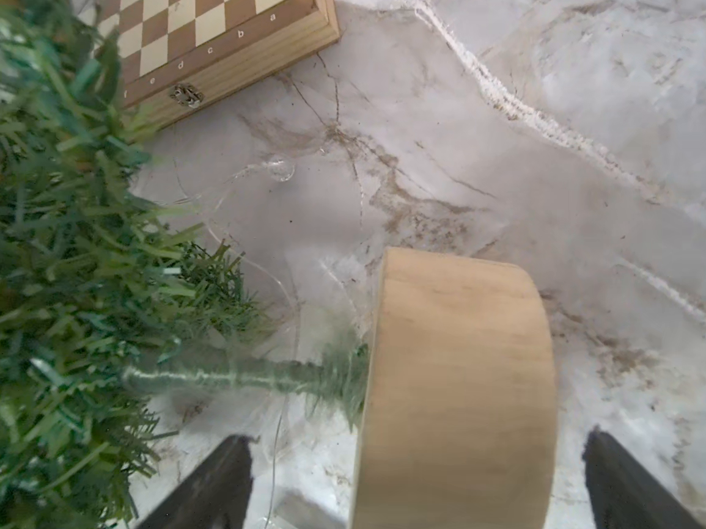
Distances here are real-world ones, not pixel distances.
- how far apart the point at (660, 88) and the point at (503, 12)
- 99mm
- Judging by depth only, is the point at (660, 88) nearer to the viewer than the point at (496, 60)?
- yes
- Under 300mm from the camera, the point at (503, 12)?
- yes
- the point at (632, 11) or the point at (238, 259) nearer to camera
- the point at (632, 11)
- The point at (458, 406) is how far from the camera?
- 104mm
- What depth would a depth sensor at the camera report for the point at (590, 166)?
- 186mm
